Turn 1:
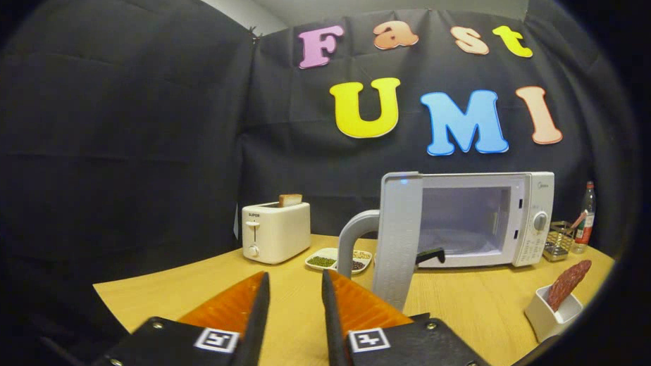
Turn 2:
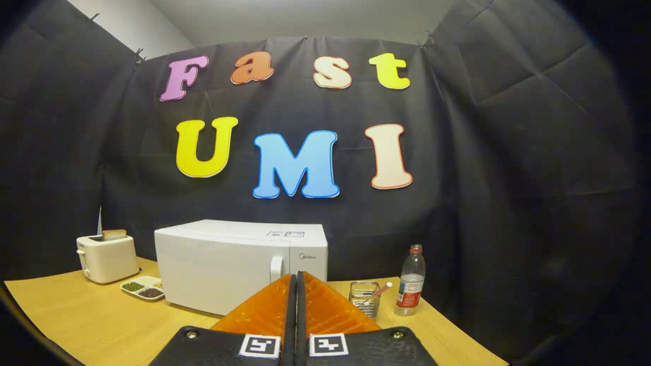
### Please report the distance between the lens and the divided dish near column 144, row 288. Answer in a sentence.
I'd say 16.8 inches.

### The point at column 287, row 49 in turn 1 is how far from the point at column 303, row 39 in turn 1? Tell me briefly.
Around 4.8 inches.

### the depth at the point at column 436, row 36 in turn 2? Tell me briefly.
Close to 34.3 inches.

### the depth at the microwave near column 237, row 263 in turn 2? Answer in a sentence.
The camera is 15.9 inches from the microwave near column 237, row 263 in turn 2.

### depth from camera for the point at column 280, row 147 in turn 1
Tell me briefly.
Somewhere near 38.3 inches.

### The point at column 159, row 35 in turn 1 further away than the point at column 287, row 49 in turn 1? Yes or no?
No.

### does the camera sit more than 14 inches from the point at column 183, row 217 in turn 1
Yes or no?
Yes.

